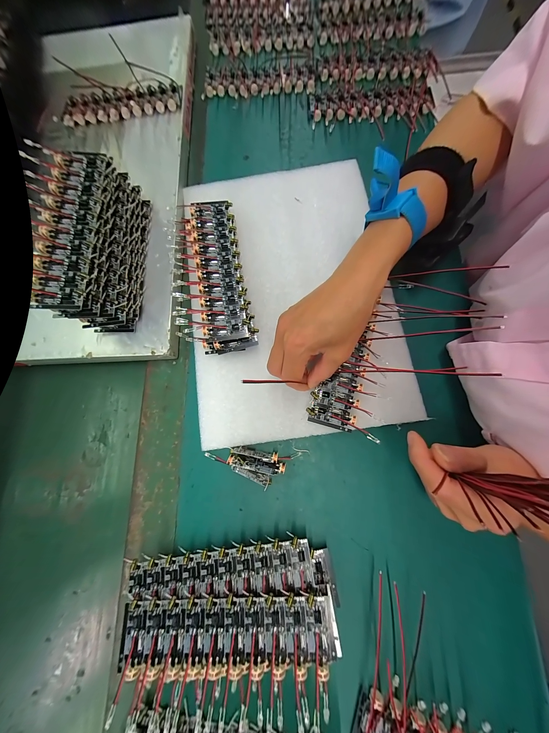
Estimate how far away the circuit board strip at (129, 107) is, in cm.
31.5
